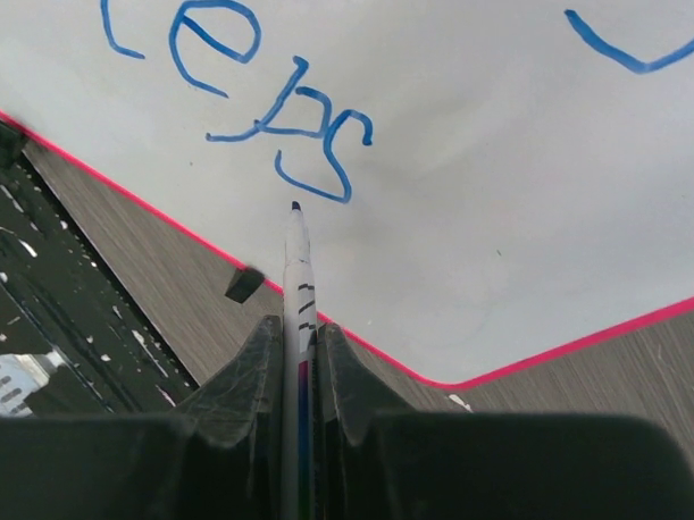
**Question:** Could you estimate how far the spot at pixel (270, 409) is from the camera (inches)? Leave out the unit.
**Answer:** 3.1

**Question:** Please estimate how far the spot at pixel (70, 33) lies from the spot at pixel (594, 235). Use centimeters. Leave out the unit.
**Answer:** 22.9

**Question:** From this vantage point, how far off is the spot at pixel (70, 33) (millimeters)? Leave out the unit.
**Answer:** 205

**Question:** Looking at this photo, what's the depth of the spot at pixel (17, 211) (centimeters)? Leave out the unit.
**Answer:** 30.2

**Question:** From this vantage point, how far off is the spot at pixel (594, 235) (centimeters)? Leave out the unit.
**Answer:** 18.8

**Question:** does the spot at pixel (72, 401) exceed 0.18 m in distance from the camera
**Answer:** yep

